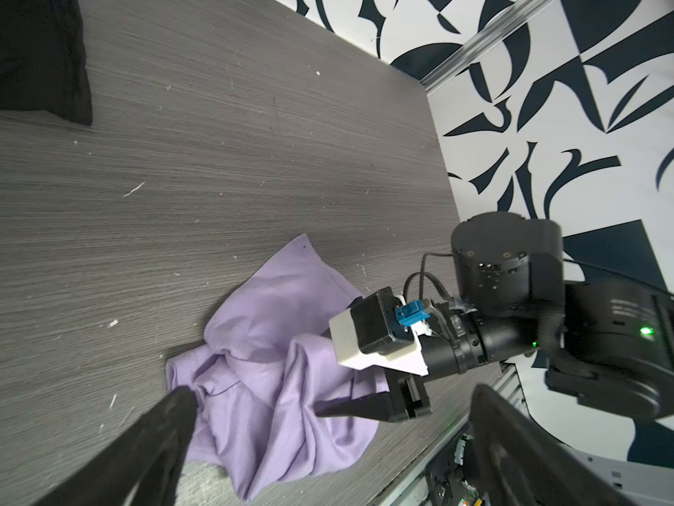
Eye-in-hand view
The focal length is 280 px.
| deeper of the point at <408, 267> and the point at <380, 341> | point at <408, 267> |
| the point at <583, 223> depth estimate (m) | 0.592 |
| depth to the point at <545, 200> (m) | 0.635 |
| depth at the point at <95, 33> (m) | 0.271 |
| camera-to-point at <301, 418> distance (m) | 0.267 |
| direct distance the point at <583, 223>–the point at <380, 341> (m) | 0.645 |
| camera-to-point at <209, 400> distance (m) | 0.250 |
